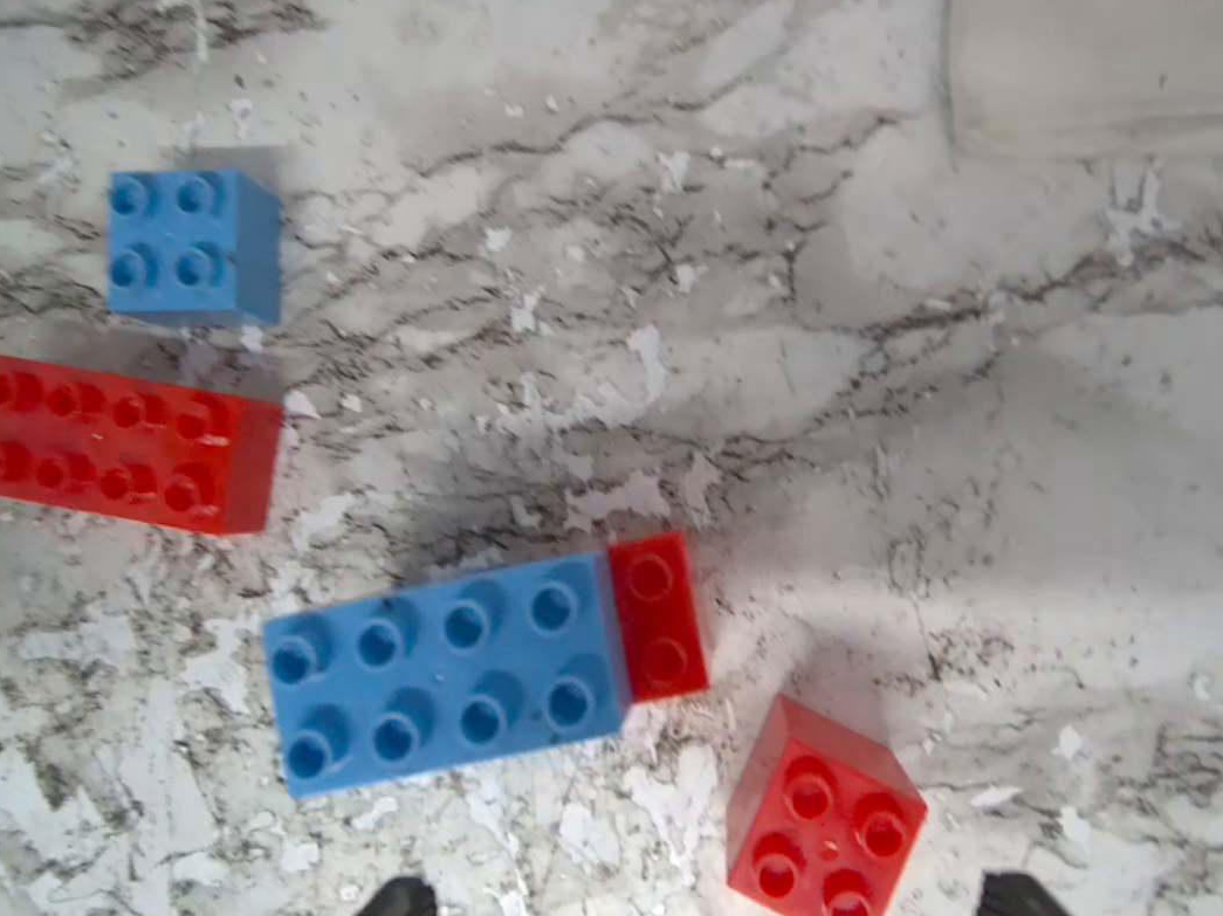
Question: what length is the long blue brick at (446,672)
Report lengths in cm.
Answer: 6.5 cm

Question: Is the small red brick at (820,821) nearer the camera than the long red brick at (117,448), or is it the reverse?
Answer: the small red brick

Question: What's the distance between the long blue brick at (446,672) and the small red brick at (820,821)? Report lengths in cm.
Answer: 7.8 cm

